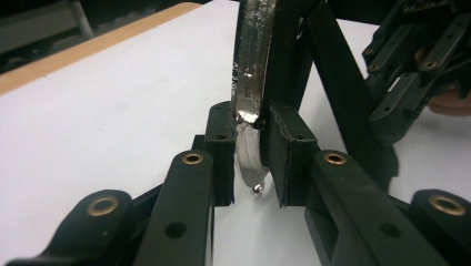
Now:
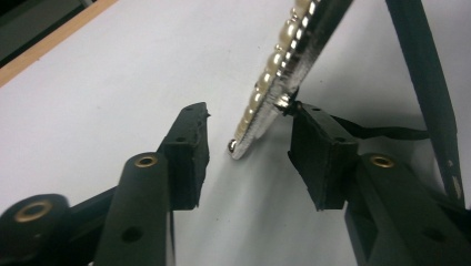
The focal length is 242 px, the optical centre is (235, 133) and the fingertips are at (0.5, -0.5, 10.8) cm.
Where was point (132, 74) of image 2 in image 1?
[135, 105]
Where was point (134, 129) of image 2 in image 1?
[135, 154]
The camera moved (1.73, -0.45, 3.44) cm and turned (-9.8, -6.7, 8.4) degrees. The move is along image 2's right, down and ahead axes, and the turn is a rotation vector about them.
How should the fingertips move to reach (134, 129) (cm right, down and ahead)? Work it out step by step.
In image 1: (135, 154)
Lens distortion: small
Without the rotation = (135, 154) rotated by (9.8, 6.7, -8.4) degrees = (168, 124)
Shift in x = 168 - 134 = 34 px
Pixels from centre = 168 - 235 = -67 px
Depth = (focal length * move right - pixels from centre * move ahead) / shift = (242 * 1.73 - (-67) * 3.44) / 34 = (418.66 - (-230.48)) / 34 = 649.14 / 34 = 19.1 cm
Right of the camera = (x - centre x) * depth / focal length = (134 - 235) * 19.1 / 242 = -8.0 cm
Down from the camera = (y - centre y) * depth / focal length = (129 - 133) * 19.1 / 242 = -0.3 cm
Offset = (right, down, depth) - fingertips = (-8.0, -0.3, 19.1) - (0.5, -0.5, 10.8) = (-8.5, 0.2, 8.3) cm
Between the fingers? no
